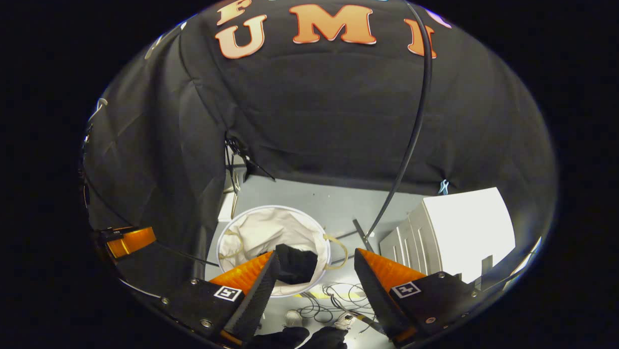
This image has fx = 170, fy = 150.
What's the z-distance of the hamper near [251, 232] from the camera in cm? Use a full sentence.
By my estimate, the hamper near [251, 232] is 60.8 centimeters from the camera.
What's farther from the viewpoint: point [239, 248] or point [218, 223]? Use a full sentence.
Comparing point [218, 223] and point [239, 248], the more distant object is point [218, 223].
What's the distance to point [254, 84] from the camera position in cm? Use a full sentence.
The range from the camera to point [254, 84] is 73.3 centimeters.
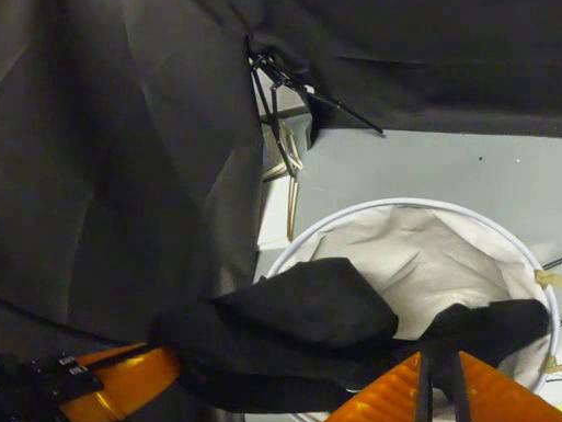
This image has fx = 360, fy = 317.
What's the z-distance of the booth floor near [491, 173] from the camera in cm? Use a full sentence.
By my estimate, the booth floor near [491, 173] is 89.5 centimeters from the camera.
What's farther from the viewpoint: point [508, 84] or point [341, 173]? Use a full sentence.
Comparing point [341, 173] and point [508, 84], the more distant object is point [341, 173].
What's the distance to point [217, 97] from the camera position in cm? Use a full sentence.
The range from the camera to point [217, 97] is 101.8 centimeters.
